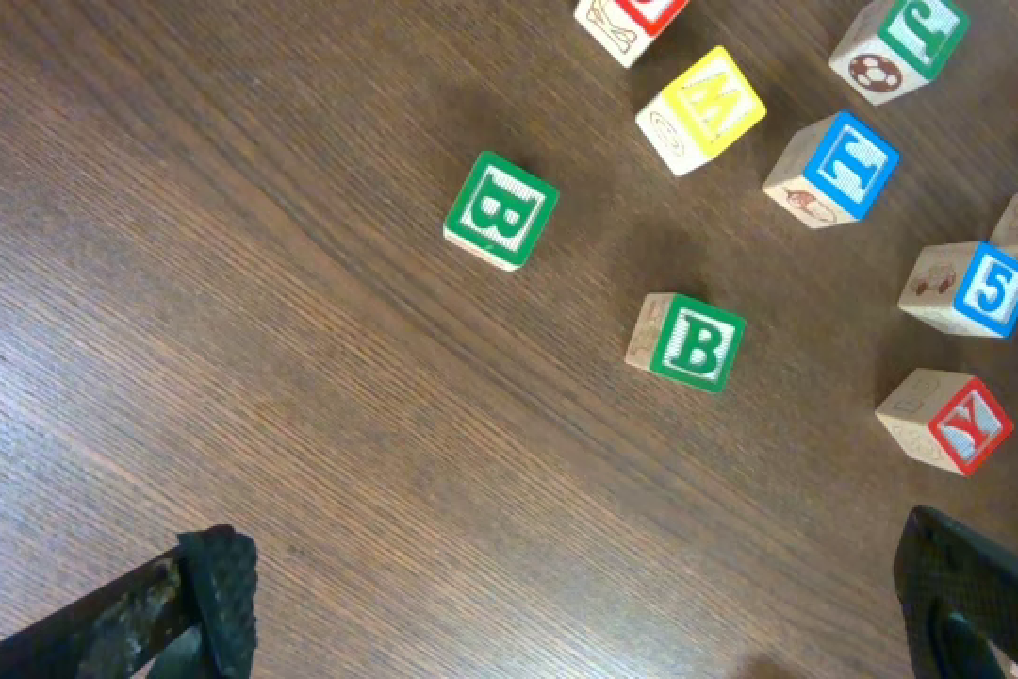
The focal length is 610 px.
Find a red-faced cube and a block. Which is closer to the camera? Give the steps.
Red-faced cube: at (947, 423), depth ≈ 24.1 cm
Block: at (704, 110), depth ≈ 21.5 cm
Depths: 21.5 < 24.1
Closer: block
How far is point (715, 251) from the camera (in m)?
0.251
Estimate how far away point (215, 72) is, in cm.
21.4
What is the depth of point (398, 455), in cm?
23.4
